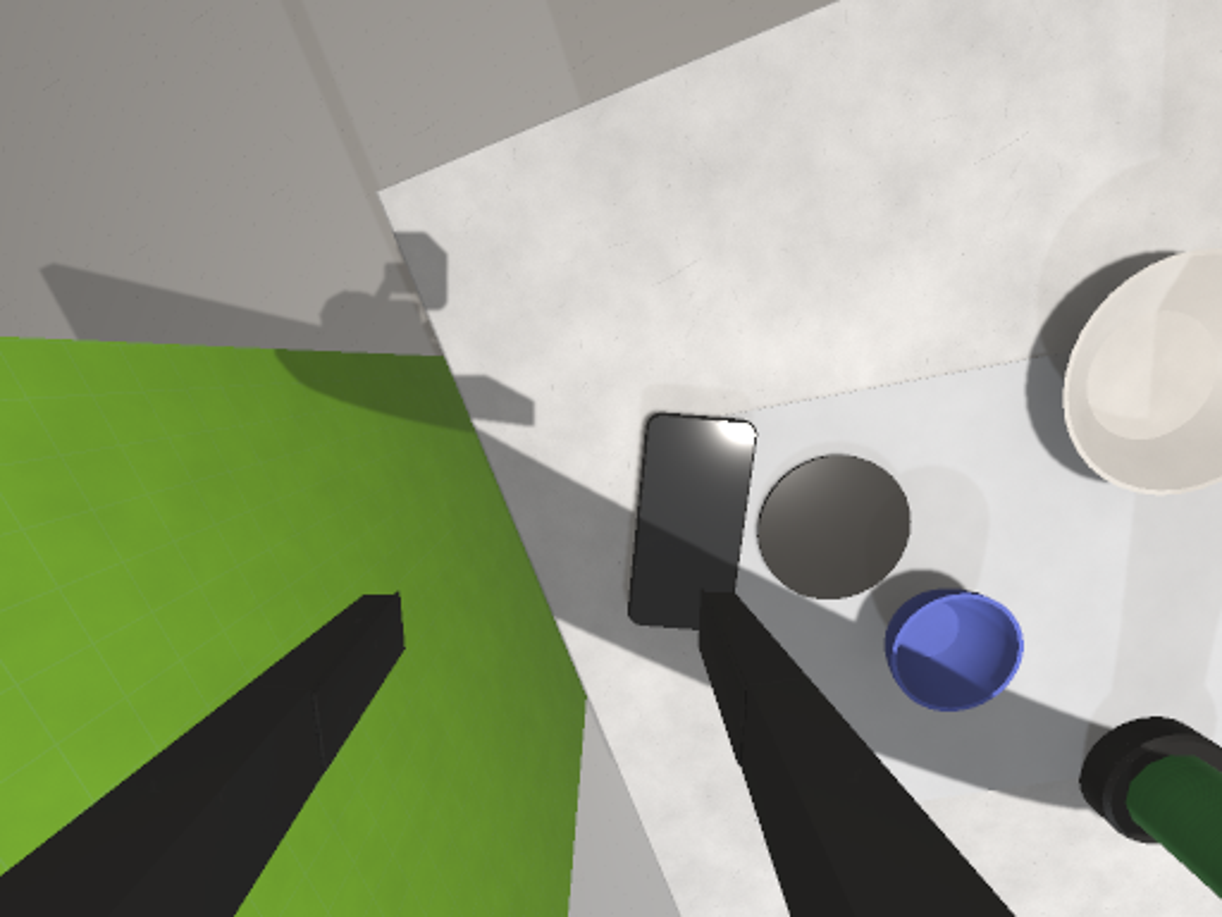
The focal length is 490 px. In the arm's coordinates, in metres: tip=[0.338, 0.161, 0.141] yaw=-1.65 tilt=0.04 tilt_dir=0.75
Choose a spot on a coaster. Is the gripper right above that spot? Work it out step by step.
Coaster: at (834, 526)
Spot straight below the gripper: (594, 447)
Offset right in the picture ≈ 0.158 m
Offset up in the picture ≈ -0.051 m
Picture right, in the arm's axes = (cos(yaw), sin(yaw)) = (cos(-1.65), sin(-1.65)) = (-0.079, -0.997)
Picture up, in the arm's axes = (-sin(yaw), cos(yaw)) = (0.997, -0.079)
Move = offset right × picture right + offset up × picture up = 0.158 × (-0.079, -0.997) + (-0.051) × (0.997, -0.079) = (-0.063, -0.153) m
Target = tip + move = (0.338, 0.161) + (-0.063, -0.153) = (0.275, 0.008) m
Distance to move = √((-0.063)² + (-0.153)²) = 0.165 m
Lined up (within 0.02 m)? 0.165 ≥ 0.02, so no
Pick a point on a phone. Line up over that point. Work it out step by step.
Phone: at (688, 514)
Spot straight below the gripper: (594, 447)
Offset right in the picture ≈ 0.062 m
Offset up in the picture ≈ -0.042 m
Picture right, in the arm's axes = (cos(yaw), sin(yaw)) = (cos(-1.65), sin(-1.65)) = (-0.079, -0.997)
Picture up, in the arm's axes = (-sin(yaw), cos(yaw)) = (0.997, -0.079)
Move = offset right × picture right + offset up × picture up = 0.062 × (-0.079, -0.997) + (-0.042) × (0.997, -0.079) = (-0.047, -0.058) m
Target = tip + move = (0.338, 0.161) + (-0.047, -0.058) = (0.291, 0.103) m
Distance to move = √((-0.047)² + (-0.058)²) = 0.075 m
Lined up already (within 0.02 m)? 0.075 ≥ 0.02, so no
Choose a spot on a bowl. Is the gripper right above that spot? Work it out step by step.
Bowl: at (953, 648)
Spot straight below the gripper: (594, 447)
Offset right in the picture ≈ 0.247 m
Offset up in the picture ≈ -0.136 m
Picture right, in the arm's axes = (cos(yaw), sin(yaw)) = (cos(-1.65), sin(-1.65)) = (-0.079, -0.997)
Picture up, in the arm's axes = (-sin(yaw), cos(yaw)) = (0.997, -0.079)
Move = offset right × picture right + offset up × picture up = 0.247 × (-0.079, -0.997) + (-0.136) × (0.997, -0.079) = (-0.155, -0.236) m
Target = tip + move = (0.338, 0.161) + (-0.155, -0.236) = (0.183, -0.075) m
Distance to move = √((-0.155)² + (-0.236)²) = 0.282 m
Lined up (within 0.02 m)? 0.282 ≥ 0.02, so no
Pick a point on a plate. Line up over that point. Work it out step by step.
Plate: at (1153, 378)
Spot straight below the gripper: (594, 447)
Offset right in the picture ≈ 0.344 m
Offset up in the picture ≈ 0.047 m
Picture right, in the arm's axes = (cos(yaw), sin(yaw)) = (cos(-1.65), sin(-1.65)) = (-0.079, -0.997)
Picture up, in the arm's axes = (-sin(yaw), cos(yaw)) = (0.997, -0.079)
Move = offset right × picture right + offset up × picture up = 0.344 × (-0.079, -0.997) + 0.047 × (0.997, -0.079) = (0.020, -0.347) m
Target = tip + move = (0.338, 0.161) + (0.020, -0.347) = (0.358, -0.186) m
Distance to move = √(0.020² + (-0.347)²) = 0.348 m
Lined up already (within 0.02 m)? 0.348 ≥ 0.02, so no
